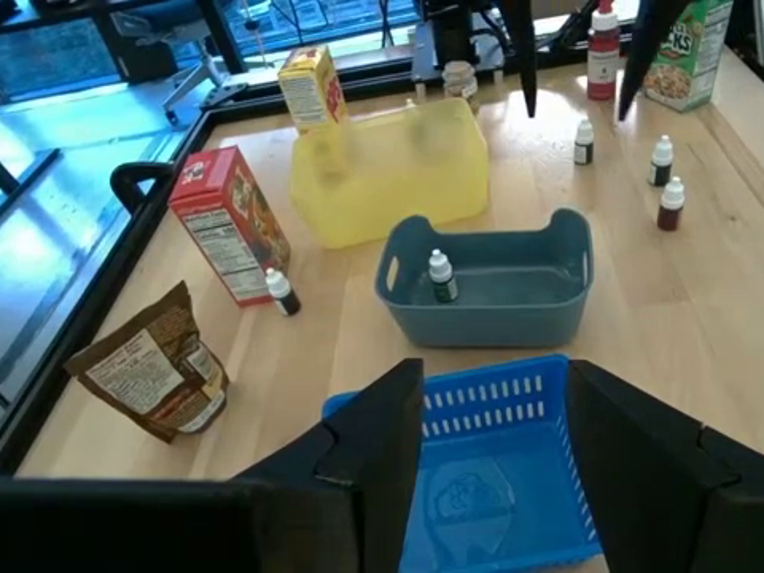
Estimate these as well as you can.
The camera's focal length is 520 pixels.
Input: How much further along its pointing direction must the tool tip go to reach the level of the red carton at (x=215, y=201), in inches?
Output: 11.5in
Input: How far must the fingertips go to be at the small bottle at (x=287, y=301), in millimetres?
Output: 365mm
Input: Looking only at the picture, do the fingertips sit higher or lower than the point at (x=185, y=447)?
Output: Higher
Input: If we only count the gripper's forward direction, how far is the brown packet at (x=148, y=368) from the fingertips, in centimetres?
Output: 20.3cm
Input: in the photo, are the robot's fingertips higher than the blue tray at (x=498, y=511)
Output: Yes
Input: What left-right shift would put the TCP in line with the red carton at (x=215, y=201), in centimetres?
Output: 18.6cm to the left
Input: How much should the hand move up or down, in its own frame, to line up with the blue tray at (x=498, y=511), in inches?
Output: 6.9in down
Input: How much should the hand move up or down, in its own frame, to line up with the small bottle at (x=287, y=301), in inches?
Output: 4.1in down
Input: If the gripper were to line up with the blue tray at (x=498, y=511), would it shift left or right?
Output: Right
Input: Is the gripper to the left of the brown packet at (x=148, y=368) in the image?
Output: No
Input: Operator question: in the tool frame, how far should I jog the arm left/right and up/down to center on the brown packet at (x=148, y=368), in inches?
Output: 8.2in to the left, then 4.2in down
